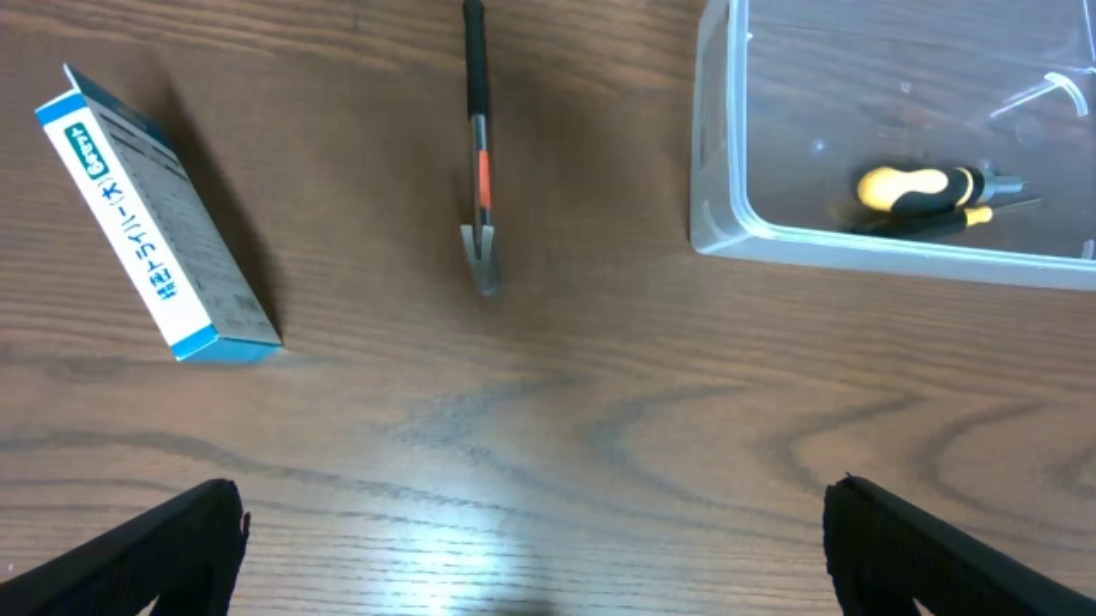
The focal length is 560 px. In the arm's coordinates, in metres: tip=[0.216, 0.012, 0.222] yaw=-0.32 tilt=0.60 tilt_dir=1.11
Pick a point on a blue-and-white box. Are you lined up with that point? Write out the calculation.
Blue-and-white box: pixel (120, 159)
Going straight down, the gripper lands at: (509, 421)
Offset right in the image ≈ -0.183 m
Offset up in the image ≈ 0.120 m
Image right, in the arm's axes = (cos(yaw), sin(yaw)) = (cos(-0.32), sin(-0.32)) = (0.949, -0.315)
Image up, in the arm's axes = (-sin(yaw), cos(yaw)) = (0.315, 0.949)
Move = offset right × image right + offset up × image up = -0.183 × (0.949, -0.315) + 0.120 × (0.315, 0.949) = (-0.136, 0.172) m
New position = tip + move = (0.216, 0.012) + (-0.136, 0.172) = (0.080, 0.184) m
Length of the move = √((-0.136)² + 0.172²) = 0.219 m
Lined up (within 0.02 m)? 0.219 ≥ 0.02, so no
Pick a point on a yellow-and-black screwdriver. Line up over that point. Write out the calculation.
Yellow-and-black screwdriver: pixel (927, 190)
Going straight down, the gripper lands at: (509, 421)
Offset right in the image ≈ 0.255 m
Offset up in the image ≈ 0.143 m
Image right, in the arm's axes = (cos(yaw), sin(yaw)) = (cos(-0.32), sin(-0.32)) = (0.949, -0.315)
Image up, in the arm's axes = (-sin(yaw), cos(yaw)) = (0.315, 0.949)
Move = offset right × image right + offset up × image up = 0.255 × (0.949, -0.315) + 0.143 × (0.315, 0.949) = (0.287, 0.055) m
New position = tip + move = (0.216, 0.012) + (0.287, 0.055) = (0.503, 0.067) m
Length of the move = √(0.287² + 0.055²) = 0.292 m
Lined up already (within 0.02 m)? 0.292 ≥ 0.02, so no
